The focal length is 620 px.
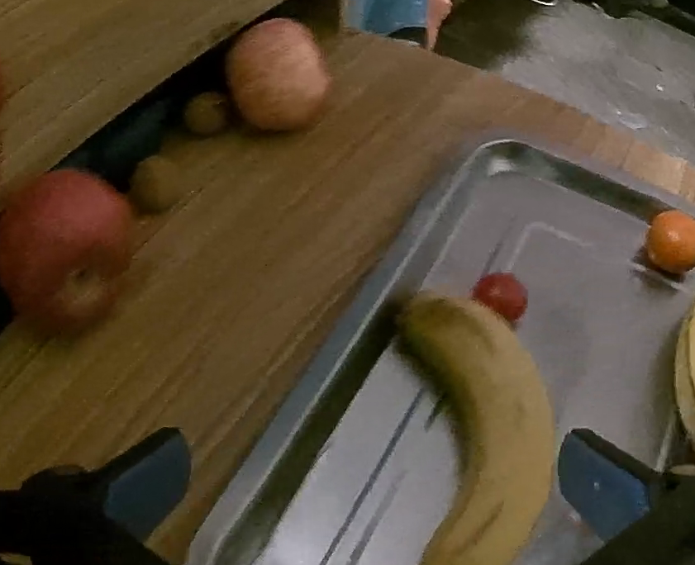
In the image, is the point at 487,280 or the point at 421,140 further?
the point at 421,140

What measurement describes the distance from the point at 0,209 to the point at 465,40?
167.0cm

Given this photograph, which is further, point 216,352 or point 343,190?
point 343,190

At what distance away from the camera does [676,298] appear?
28.3 centimetres

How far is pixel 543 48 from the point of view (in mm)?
1689

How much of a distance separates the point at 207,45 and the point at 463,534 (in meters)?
0.271

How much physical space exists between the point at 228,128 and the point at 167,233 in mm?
85

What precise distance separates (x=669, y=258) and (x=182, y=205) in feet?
0.839

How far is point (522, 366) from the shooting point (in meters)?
0.231

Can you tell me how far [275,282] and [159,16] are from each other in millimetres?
171

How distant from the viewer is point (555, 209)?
317 millimetres

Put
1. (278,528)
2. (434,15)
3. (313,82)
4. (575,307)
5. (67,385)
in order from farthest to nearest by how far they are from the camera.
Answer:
(434,15), (313,82), (575,307), (67,385), (278,528)

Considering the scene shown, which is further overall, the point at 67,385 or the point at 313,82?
the point at 313,82

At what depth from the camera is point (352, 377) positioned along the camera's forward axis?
25.3cm

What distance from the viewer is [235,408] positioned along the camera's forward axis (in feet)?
0.825

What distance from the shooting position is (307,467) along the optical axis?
0.766 ft

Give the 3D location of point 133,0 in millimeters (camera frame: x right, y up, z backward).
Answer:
(-131, 170, -328)

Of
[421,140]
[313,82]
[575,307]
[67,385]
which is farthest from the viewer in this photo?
[421,140]

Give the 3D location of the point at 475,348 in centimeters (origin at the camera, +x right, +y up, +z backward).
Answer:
(5.0, -2.6, -23.6)

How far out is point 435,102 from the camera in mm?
372

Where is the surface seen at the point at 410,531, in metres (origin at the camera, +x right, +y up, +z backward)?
(0.023, -0.095, -0.221)

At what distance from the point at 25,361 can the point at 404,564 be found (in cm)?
19.4

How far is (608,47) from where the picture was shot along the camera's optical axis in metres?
1.733
